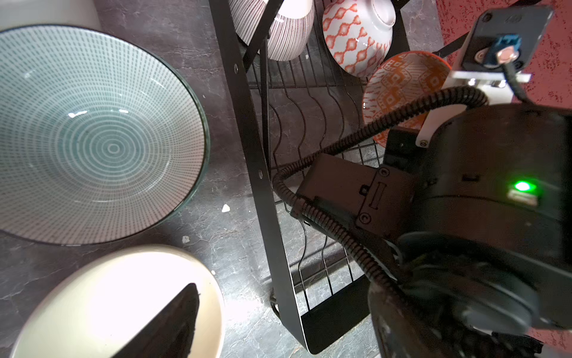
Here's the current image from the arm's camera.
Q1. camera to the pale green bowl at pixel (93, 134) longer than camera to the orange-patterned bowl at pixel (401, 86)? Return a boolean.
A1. false

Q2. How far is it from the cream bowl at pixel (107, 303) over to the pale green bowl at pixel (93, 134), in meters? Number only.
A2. 0.135

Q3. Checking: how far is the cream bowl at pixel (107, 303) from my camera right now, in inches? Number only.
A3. 6.8

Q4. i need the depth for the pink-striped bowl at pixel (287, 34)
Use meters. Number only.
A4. 0.237

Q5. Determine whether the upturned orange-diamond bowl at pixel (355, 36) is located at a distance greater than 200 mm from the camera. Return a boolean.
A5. true

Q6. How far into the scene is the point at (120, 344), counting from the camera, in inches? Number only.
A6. 6.8

